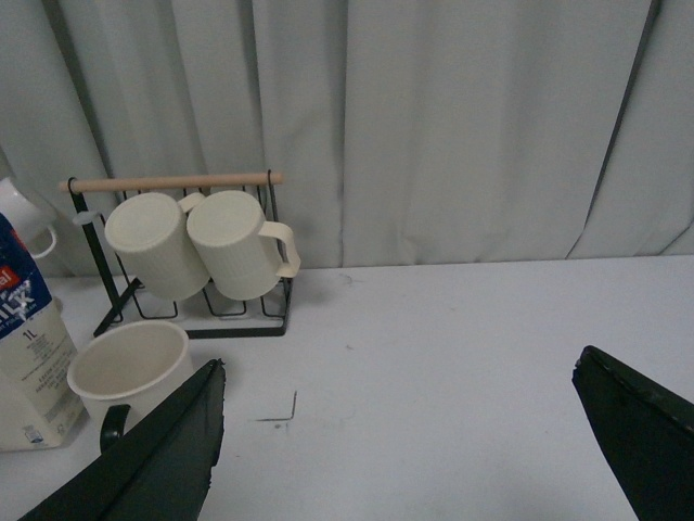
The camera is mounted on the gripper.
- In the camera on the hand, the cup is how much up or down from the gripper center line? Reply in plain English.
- In the tool frame, the up-or-down offset from the tool line to the cup is 22 cm down.
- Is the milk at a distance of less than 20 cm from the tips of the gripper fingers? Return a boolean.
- false
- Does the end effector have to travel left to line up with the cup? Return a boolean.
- true
